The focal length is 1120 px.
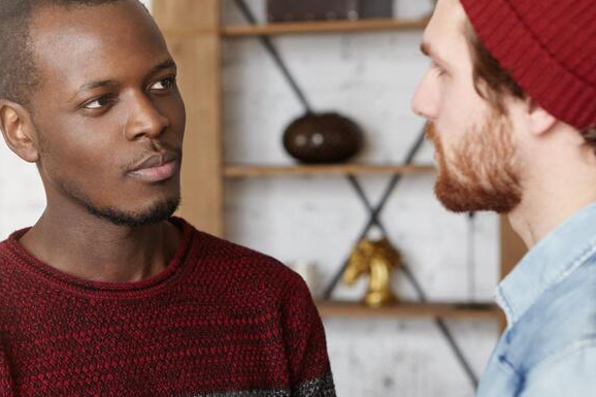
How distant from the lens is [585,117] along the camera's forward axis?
1148mm

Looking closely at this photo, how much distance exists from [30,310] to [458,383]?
272 cm

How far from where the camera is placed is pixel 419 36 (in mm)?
3940

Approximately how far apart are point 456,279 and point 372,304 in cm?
35

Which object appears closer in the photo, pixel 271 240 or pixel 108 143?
pixel 108 143

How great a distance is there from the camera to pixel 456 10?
122cm

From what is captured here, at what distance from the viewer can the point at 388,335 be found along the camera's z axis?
4.11 m

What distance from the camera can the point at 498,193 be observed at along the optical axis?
3.97ft

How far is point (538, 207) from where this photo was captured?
1189 mm

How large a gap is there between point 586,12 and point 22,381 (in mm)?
866

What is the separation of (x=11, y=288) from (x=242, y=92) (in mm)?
2657

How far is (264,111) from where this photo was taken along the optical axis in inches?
164

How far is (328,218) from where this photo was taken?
13.5 feet

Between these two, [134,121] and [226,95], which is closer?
[134,121]

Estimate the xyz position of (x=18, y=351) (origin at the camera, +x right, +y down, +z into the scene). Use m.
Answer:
(-0.38, 0.21, 1.51)

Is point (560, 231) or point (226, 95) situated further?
point (226, 95)

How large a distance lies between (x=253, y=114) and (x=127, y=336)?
8.63ft

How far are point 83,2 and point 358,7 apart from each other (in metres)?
2.26

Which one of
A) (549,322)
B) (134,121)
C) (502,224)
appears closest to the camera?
(549,322)

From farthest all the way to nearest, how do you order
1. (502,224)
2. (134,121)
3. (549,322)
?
(502,224) > (134,121) > (549,322)

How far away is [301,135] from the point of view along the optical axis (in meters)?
3.84

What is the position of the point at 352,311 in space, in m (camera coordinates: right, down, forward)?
(0.18, 0.38, 3.79)

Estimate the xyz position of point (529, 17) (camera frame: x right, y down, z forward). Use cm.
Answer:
(23, -18, 114)
